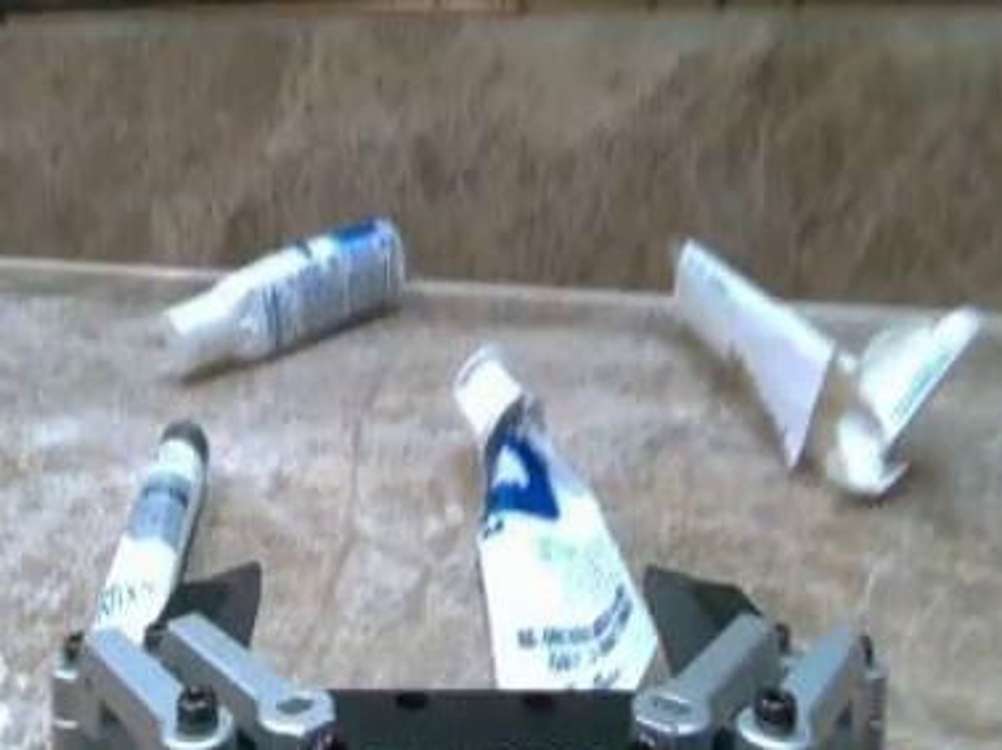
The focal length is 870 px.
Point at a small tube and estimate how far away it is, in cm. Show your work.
Position in the image: (147, 568)
Edge pixels: (129, 520), (189, 541)
Apparent span = √((189 − 129)² + (541 − 520)²) = 64 px
Actual span ≈ 2.1 cm
Depth = focal length × actual span ÷ apparent span = 870 × 2.1 ÷ 64 = 28.5 cm
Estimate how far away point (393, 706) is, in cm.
14.4
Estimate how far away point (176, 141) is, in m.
0.562
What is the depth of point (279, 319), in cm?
45.3
